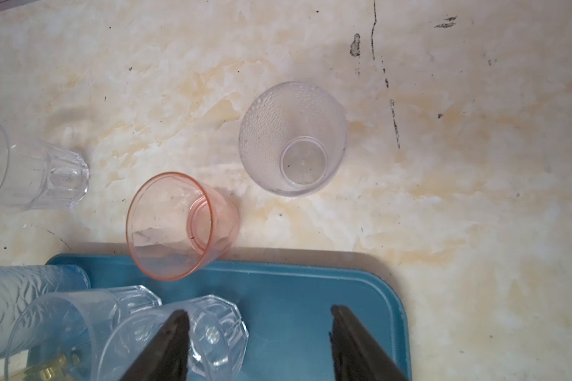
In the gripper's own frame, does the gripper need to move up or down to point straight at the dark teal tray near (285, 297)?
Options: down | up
down

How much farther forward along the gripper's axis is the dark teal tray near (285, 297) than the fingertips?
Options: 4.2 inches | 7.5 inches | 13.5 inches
4.2 inches

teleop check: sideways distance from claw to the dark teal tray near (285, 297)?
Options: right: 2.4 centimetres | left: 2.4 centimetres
right: 2.4 centimetres

